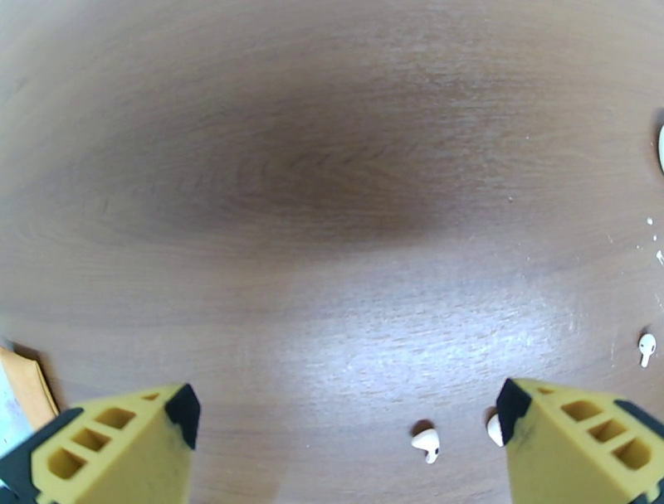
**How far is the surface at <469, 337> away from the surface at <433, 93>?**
~13.1 centimeters

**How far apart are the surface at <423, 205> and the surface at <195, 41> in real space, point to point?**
Estimated: 15.9 centimeters.

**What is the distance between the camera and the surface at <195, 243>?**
I'd estimate 17.9 centimeters.

